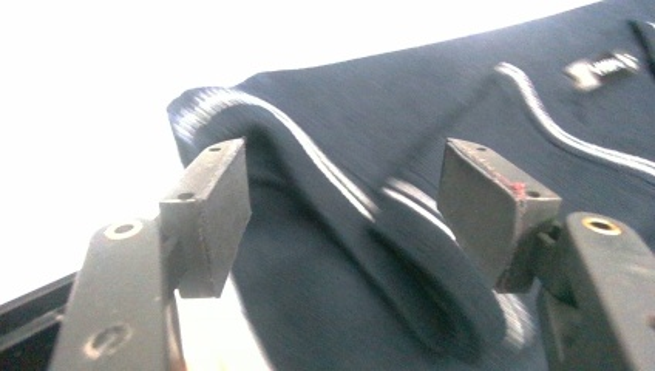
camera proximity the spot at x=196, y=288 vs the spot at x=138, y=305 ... The spot at x=138, y=305
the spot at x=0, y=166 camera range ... 0.15 metres
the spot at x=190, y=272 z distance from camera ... 0.08 metres
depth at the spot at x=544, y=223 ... 0.08 metres
